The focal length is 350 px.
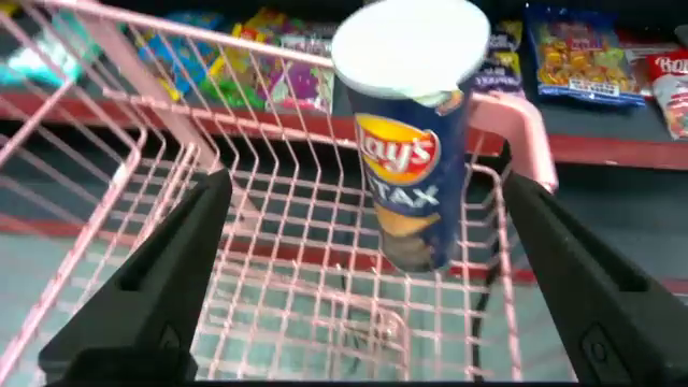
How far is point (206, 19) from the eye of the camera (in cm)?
66.6

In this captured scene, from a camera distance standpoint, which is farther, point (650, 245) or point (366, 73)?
point (650, 245)

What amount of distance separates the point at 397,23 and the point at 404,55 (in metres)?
0.02

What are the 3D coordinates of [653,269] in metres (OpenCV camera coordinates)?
(0.752, 0.168, 0.860)

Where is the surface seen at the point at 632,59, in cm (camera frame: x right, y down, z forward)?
(49.2, -24.4, 60.2)

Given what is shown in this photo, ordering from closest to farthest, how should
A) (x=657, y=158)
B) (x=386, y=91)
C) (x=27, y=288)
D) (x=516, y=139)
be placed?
(x=386, y=91)
(x=516, y=139)
(x=657, y=158)
(x=27, y=288)

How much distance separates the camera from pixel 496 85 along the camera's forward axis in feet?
1.85

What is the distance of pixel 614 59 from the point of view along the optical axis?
22.70 inches

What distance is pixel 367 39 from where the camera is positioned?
16.2cm

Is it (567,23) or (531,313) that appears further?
(531,313)

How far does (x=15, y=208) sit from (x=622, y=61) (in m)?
1.40

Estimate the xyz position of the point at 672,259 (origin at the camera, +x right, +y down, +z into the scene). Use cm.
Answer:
(81.1, 14.6, 87.4)

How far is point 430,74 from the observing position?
0.477 ft

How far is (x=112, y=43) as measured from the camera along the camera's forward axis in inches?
11.87

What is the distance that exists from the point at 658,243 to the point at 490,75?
71.4 cm

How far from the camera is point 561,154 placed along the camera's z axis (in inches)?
21.08

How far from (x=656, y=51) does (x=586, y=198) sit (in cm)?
43.1

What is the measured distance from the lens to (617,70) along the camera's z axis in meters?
0.56

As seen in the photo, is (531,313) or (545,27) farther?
(531,313)

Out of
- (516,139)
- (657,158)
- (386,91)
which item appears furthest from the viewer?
(657,158)

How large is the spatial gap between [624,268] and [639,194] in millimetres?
1138

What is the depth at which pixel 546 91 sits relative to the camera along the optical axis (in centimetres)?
53.4

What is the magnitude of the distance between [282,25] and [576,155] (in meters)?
0.55
